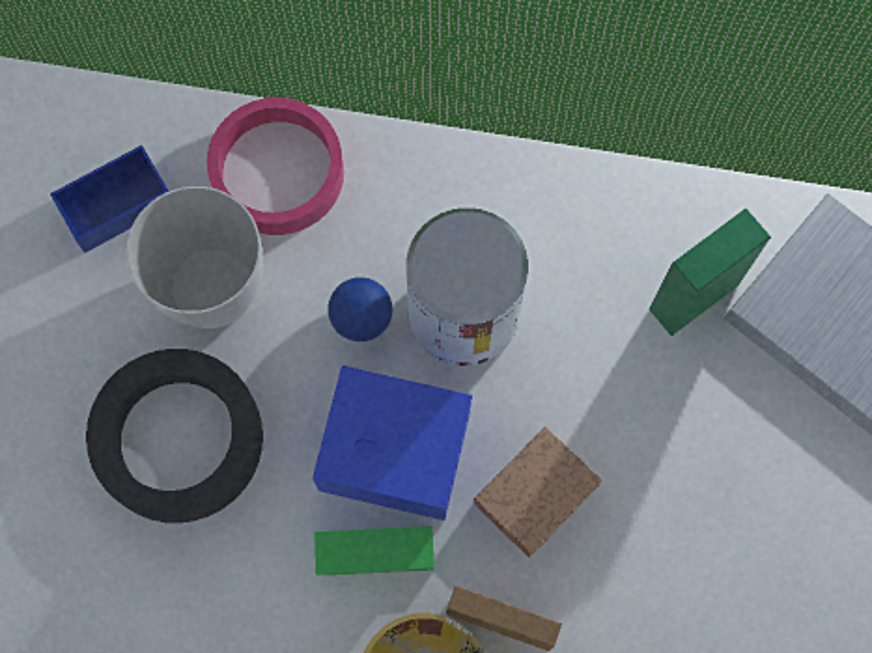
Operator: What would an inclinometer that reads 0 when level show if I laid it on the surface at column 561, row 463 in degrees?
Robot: 0°
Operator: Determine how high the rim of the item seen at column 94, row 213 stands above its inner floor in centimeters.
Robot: 2.2 centimetres
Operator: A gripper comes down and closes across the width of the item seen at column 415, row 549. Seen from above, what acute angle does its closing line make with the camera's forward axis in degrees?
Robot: 3°
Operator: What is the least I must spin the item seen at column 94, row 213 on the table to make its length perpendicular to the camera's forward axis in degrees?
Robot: 31°
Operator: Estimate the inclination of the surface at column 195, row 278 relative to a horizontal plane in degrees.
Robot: 0°
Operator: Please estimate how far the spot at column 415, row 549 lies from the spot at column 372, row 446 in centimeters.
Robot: 7.4 centimetres
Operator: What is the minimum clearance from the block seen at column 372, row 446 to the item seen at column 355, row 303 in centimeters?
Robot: 2.5 centimetres
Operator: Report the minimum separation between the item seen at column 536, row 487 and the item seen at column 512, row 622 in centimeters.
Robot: 3.7 centimetres
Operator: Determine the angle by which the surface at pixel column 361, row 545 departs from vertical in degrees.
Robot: 90°
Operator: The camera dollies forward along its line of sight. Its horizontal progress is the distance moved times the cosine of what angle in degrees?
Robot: 74°
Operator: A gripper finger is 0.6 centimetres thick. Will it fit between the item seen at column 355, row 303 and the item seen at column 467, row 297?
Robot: Yes
